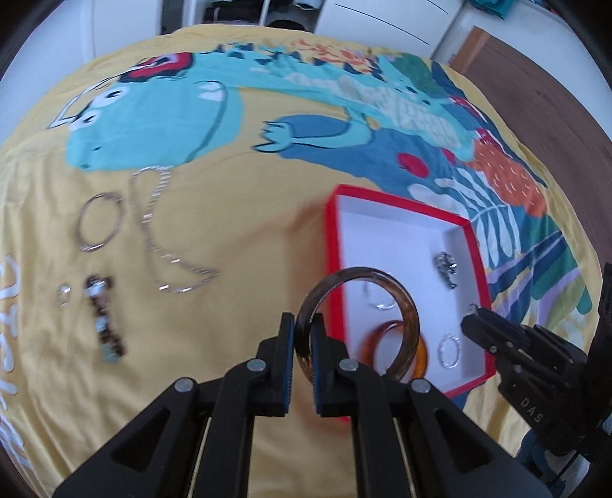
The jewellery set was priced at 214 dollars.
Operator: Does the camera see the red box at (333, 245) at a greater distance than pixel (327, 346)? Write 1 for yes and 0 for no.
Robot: 1
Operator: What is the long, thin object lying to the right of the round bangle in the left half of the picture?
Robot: It is a silver-coloured chain.
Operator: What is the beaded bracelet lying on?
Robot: the yellow printed cloth
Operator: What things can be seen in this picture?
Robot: A black gripper, bangles, a silver chain, a beaded bracelet, rings, and a red-edged box with jewellery in it on a printed yellow cloth.
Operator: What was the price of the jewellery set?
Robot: 214 dollars
